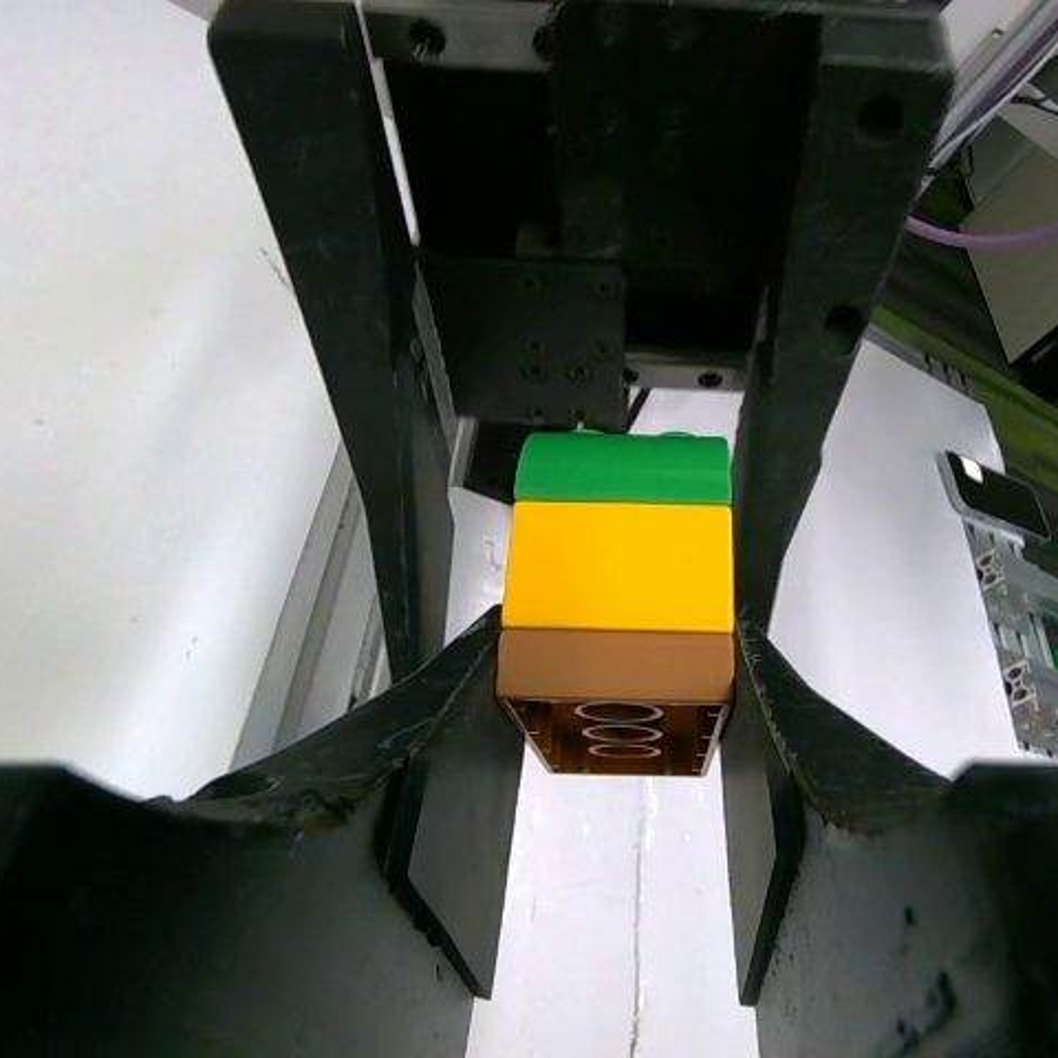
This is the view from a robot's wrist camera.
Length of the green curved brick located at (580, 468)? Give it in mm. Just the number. 32
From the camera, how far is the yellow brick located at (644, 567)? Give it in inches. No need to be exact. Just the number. 5
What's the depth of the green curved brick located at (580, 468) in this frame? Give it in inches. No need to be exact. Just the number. 5
